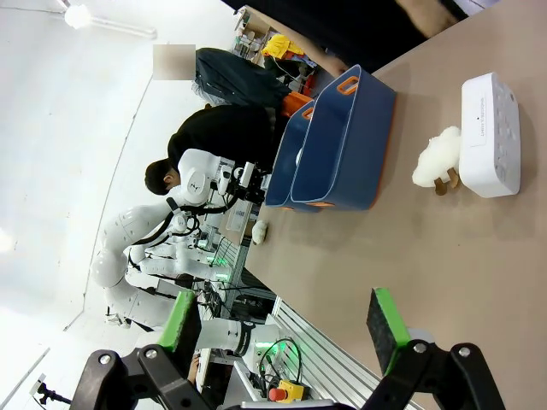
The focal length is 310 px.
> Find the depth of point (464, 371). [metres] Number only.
0.07
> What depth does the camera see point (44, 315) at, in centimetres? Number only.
383
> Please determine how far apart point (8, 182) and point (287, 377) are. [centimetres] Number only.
533
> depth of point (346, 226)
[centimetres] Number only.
61
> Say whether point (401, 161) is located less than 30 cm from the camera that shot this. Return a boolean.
false
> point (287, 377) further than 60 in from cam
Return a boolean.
false
